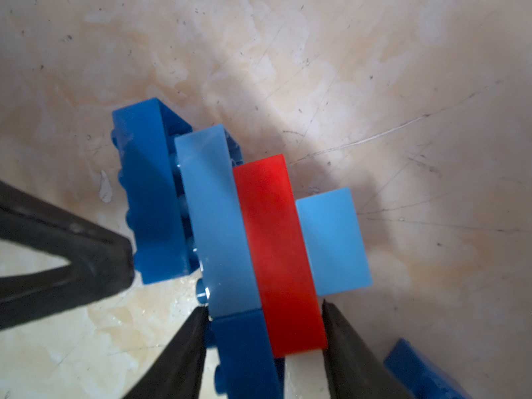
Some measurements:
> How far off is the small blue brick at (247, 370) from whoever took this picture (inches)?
3.0
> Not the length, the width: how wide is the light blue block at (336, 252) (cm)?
1.9
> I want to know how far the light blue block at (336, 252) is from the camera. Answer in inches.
3.0
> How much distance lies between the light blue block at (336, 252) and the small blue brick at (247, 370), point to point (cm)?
4.8
